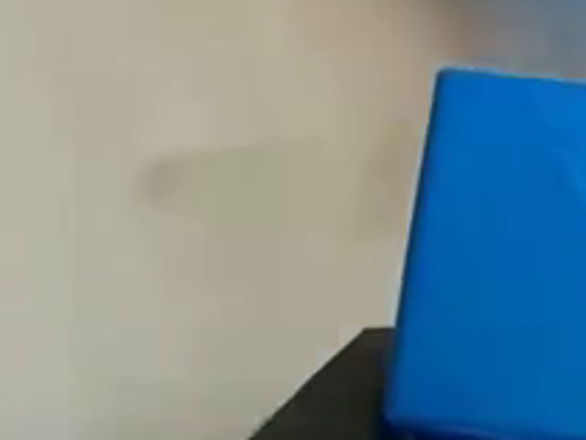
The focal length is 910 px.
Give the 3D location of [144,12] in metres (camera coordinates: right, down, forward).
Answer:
(-0.036, -0.052, 0.235)

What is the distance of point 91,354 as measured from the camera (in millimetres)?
203

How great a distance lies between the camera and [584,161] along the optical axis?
80 millimetres

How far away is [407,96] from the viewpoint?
0.827 feet

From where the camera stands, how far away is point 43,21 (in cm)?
22.6

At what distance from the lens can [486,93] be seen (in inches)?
3.29

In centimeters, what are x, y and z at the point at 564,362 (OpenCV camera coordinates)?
(2.3, 1.2, 7.4)

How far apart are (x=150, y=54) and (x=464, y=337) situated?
0.171 meters

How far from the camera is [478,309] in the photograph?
3.00 inches

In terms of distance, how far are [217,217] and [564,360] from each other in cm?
15.4

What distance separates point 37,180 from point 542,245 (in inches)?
6.12

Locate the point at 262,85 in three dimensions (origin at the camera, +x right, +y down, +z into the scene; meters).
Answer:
(-0.007, -0.035, 0.239)

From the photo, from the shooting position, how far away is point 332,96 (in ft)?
0.802

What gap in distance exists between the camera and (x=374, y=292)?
22.8 cm

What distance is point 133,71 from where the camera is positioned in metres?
0.229

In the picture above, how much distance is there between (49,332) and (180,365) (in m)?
0.028
